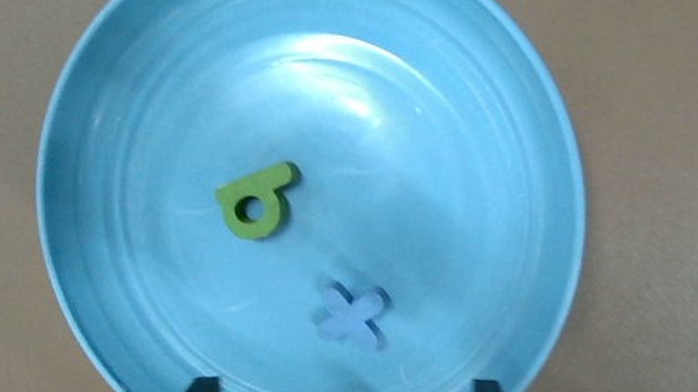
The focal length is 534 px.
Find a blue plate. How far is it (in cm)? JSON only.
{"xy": [539, 129], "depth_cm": 17.6}
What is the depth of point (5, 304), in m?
0.241
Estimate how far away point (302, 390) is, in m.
0.216
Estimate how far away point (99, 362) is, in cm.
20.5
